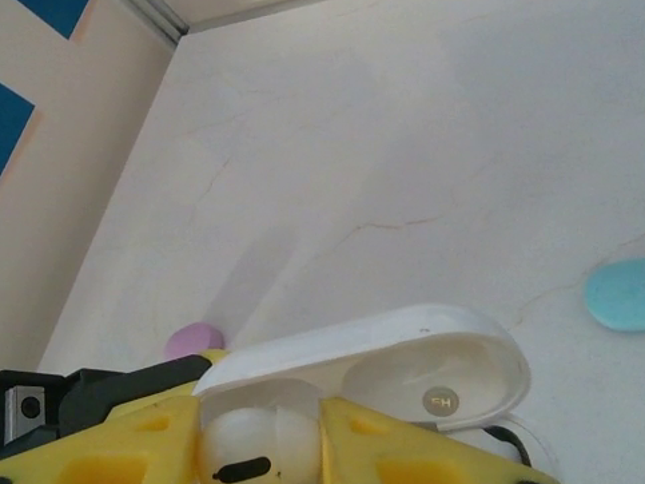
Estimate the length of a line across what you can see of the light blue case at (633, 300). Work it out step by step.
Real size ≈ 4.4 cm
Edges: (633, 258), (633, 332)
Apparent size = 332 - 258 = 74 px
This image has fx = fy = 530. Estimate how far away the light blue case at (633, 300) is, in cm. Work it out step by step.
Depth = focal length × real size / apparent size = 530 × 4.4 / 74 = 31.5 cm
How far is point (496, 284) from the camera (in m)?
0.38
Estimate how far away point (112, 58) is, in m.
0.79
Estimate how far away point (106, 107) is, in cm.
79.0
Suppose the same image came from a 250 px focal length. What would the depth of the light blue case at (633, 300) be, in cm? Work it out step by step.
Depth = focal length × real size / apparent size = 250 × 4.4 / 74 = 14.9 cm
